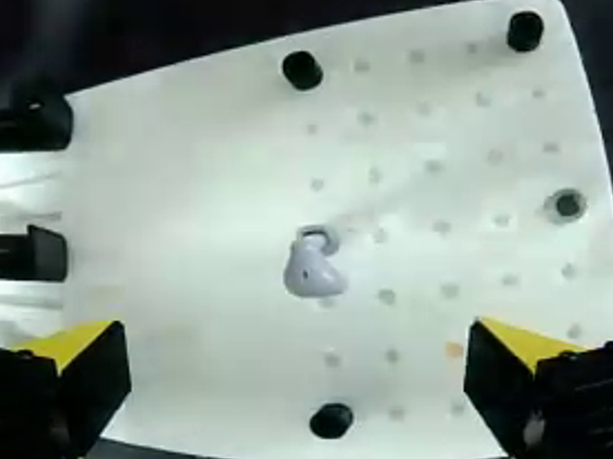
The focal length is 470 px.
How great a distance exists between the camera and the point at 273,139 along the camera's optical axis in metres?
0.167

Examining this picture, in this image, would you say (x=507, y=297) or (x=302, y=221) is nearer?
(x=507, y=297)

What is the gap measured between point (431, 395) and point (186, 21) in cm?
18.2

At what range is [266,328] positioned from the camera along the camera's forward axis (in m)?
0.162

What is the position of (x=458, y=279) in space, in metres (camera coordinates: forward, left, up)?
(0.145, -0.048, -0.017)

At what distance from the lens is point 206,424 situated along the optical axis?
0.166 metres

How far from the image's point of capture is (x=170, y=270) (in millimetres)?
175

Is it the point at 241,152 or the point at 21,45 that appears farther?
the point at 21,45

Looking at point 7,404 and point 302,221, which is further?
point 302,221

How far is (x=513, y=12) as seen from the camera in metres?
0.144

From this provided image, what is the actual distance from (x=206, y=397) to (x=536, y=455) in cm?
12.4

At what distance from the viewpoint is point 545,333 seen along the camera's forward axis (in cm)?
13.5

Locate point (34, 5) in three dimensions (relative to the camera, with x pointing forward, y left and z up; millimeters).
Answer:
(232, 170, 132)

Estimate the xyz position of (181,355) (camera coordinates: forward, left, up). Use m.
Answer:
(0.171, 0.047, -0.049)

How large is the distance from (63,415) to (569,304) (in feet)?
0.464

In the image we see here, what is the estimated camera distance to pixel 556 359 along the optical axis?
0.263ft

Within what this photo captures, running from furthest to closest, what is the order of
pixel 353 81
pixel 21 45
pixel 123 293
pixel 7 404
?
pixel 21 45, pixel 123 293, pixel 353 81, pixel 7 404

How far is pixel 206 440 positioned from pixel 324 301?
0.073 m

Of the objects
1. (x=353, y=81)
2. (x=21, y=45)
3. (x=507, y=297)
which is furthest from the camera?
(x=21, y=45)

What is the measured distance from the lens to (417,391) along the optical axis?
14.5 centimetres

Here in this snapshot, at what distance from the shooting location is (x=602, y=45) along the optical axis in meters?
0.139

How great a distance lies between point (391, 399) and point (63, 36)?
237 millimetres

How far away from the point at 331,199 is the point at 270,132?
34 millimetres
